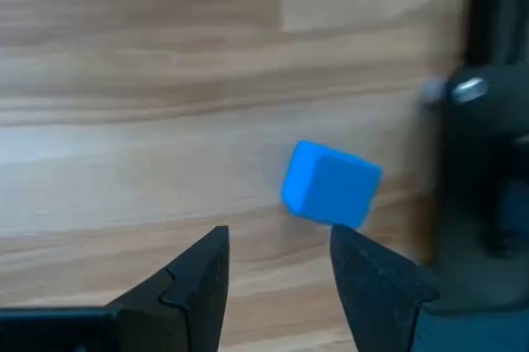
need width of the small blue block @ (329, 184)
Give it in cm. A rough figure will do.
Just about 4 cm.

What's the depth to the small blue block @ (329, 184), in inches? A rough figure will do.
It's about 6 in away.

